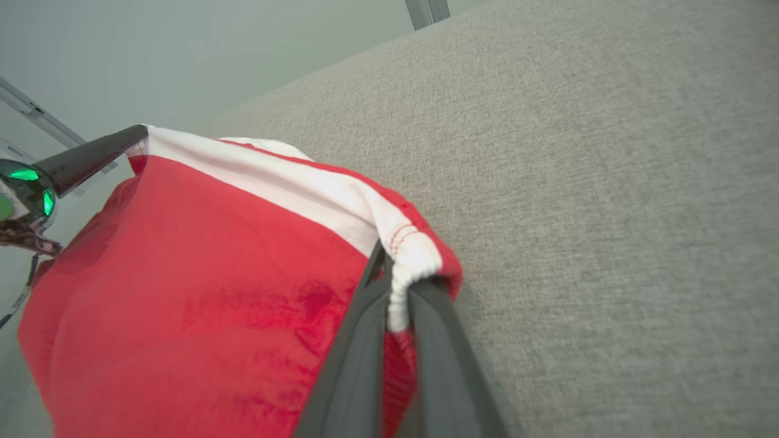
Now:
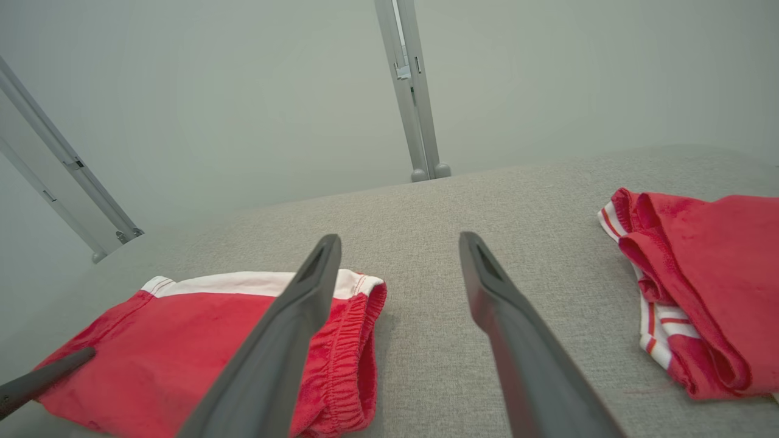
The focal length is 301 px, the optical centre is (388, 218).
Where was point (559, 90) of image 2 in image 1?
out of view
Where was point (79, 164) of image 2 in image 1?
[39, 111]
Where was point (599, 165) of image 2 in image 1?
out of view
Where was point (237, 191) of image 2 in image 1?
[209, 107]
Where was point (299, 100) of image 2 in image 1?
out of view
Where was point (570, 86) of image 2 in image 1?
out of view
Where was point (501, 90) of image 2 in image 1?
out of view
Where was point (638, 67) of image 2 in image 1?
out of view
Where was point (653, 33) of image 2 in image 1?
out of view
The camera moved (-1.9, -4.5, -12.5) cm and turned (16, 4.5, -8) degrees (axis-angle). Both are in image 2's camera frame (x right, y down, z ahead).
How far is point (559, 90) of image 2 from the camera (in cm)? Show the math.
In image 1: out of view, so can't triangulate
Depth by eye ≈ 57.4 cm
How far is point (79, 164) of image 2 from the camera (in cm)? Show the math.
In image 1: (39, 111)
Lens distortion: too large to triangulate
Depth by eye ≈ 81.7 cm
